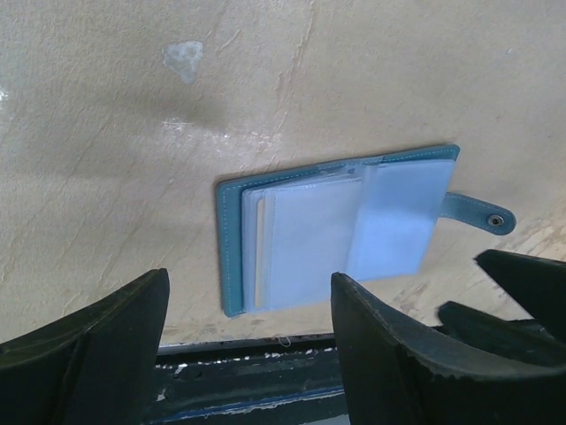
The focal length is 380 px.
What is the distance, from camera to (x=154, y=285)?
0.125 meters

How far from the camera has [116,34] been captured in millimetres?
142

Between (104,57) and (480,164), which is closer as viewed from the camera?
(104,57)

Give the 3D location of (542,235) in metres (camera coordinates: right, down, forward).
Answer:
(0.254, 0.023, 0.379)

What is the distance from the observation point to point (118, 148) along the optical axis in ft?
0.544

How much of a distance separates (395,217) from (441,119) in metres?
0.066

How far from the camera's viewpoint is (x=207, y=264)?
22.6 centimetres

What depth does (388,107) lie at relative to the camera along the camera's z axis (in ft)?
0.704

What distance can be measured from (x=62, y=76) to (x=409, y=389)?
15.5 cm

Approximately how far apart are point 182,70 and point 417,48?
0.123m

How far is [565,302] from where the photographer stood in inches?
8.17

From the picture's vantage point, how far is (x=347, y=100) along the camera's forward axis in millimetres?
201

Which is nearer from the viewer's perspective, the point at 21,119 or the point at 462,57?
the point at 21,119

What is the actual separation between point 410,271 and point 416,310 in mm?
96

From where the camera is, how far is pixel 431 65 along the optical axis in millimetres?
211

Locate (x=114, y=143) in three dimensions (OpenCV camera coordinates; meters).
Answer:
(-0.074, -0.030, 0.164)

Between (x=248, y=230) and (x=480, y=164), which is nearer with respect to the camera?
(x=248, y=230)

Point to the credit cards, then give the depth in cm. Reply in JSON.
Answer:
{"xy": [303, 237], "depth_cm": 22.7}
